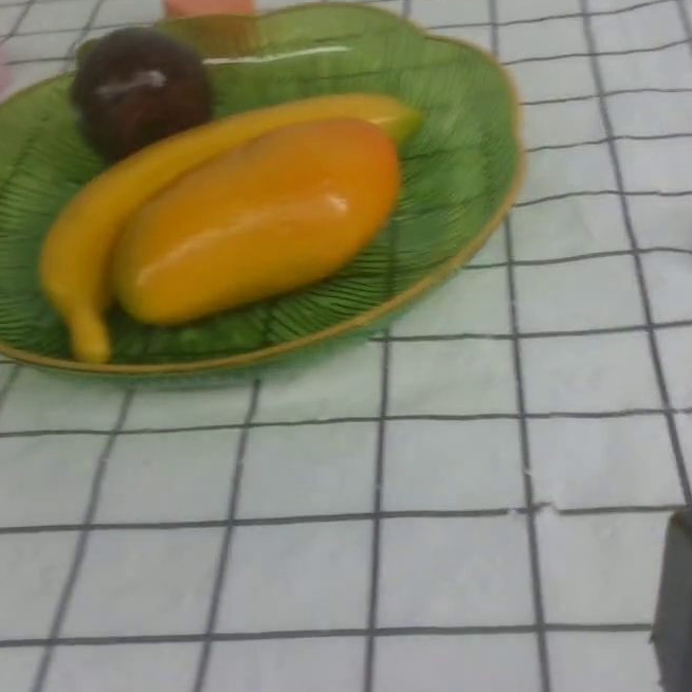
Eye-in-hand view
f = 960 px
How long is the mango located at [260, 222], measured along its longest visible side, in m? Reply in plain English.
I'd guess 0.116m.
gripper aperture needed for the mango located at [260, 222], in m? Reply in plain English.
0.056m, roughly.
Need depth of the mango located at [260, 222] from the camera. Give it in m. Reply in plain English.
0.344m.
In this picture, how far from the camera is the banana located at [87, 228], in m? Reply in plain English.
The depth is 0.367m.
